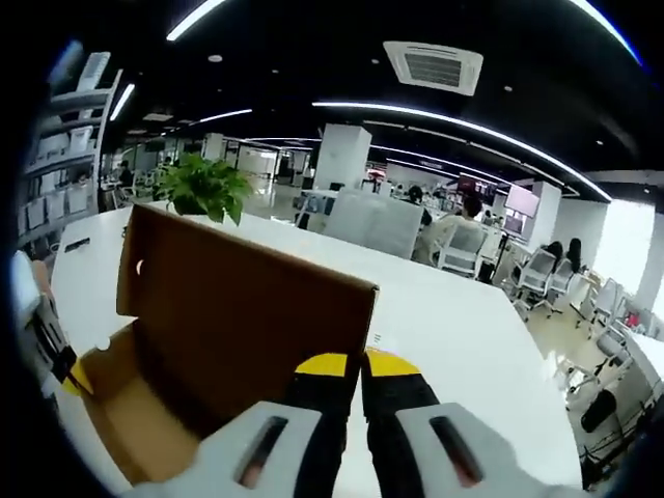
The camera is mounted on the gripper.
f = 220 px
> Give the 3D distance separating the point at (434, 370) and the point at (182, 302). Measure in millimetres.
418 millimeters
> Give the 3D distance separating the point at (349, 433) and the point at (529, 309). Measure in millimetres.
3751 millimeters
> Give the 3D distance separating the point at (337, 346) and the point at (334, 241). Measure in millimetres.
914 millimeters
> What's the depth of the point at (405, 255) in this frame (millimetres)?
1007 millimeters
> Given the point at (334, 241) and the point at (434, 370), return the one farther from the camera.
The point at (334, 241)
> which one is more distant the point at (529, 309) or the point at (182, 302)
The point at (529, 309)
